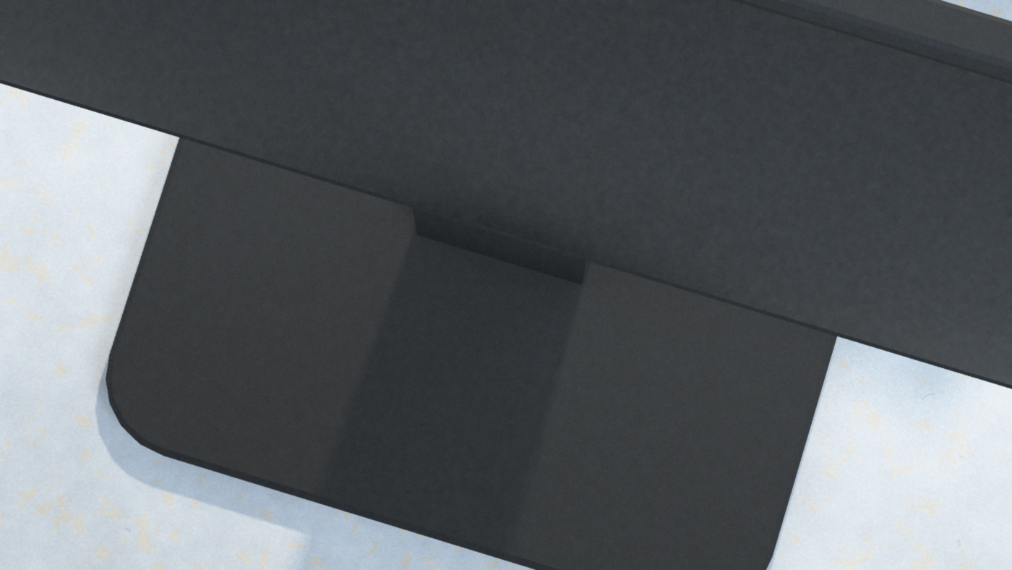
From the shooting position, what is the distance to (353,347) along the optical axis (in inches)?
40.92

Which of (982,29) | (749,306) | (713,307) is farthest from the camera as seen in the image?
(713,307)

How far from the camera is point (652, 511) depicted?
1.033 meters

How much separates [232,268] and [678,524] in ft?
0.536

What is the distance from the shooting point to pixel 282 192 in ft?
3.432

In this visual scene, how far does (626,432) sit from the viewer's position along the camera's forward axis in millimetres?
1036

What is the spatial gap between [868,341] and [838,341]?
146 mm

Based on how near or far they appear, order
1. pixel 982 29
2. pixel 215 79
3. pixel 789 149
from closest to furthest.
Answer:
pixel 982 29, pixel 789 149, pixel 215 79

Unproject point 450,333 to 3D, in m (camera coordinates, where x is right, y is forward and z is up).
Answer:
(-0.018, 1.040, -0.015)

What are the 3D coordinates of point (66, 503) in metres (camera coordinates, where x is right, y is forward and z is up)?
(-0.140, 1.043, -0.069)

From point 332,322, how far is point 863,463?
0.175 m

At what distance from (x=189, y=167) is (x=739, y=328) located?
0.183m

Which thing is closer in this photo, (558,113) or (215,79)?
(558,113)

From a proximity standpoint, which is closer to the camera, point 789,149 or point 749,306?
point 789,149

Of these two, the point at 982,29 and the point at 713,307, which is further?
the point at 713,307

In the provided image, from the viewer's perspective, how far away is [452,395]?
1.037 meters

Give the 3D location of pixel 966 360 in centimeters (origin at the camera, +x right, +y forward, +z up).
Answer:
(12.4, 88.3, -2.0)

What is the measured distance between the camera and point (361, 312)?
3.415ft

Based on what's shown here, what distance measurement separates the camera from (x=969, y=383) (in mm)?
1048

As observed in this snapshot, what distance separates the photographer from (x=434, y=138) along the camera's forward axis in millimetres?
791

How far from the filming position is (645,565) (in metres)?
1.030

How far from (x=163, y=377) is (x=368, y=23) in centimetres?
38.1

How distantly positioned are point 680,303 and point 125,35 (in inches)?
12.10
